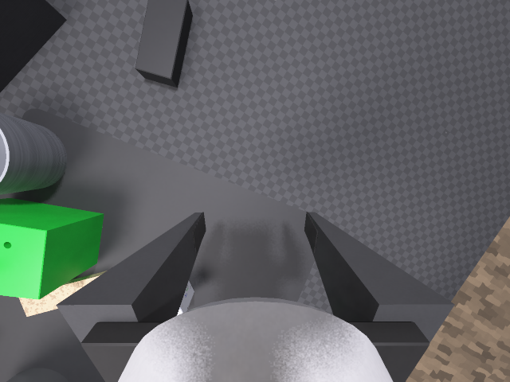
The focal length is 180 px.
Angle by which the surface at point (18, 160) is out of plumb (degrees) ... 3°
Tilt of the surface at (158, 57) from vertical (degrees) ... 90°
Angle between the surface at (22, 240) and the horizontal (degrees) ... 0°
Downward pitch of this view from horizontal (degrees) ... 83°
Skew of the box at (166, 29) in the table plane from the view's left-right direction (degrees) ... 76°
